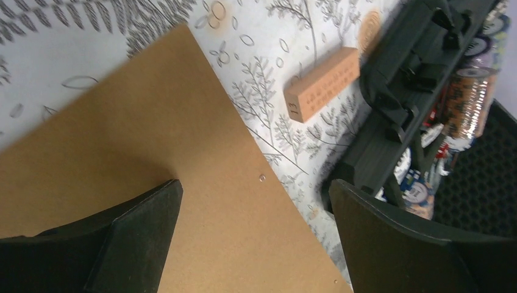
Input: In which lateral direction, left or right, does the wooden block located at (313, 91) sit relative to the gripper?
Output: right
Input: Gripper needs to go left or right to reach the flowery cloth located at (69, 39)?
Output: left
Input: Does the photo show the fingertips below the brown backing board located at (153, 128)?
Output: yes
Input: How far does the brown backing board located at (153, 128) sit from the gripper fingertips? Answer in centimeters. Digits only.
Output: 6.2
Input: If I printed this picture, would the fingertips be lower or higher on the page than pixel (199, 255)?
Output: higher
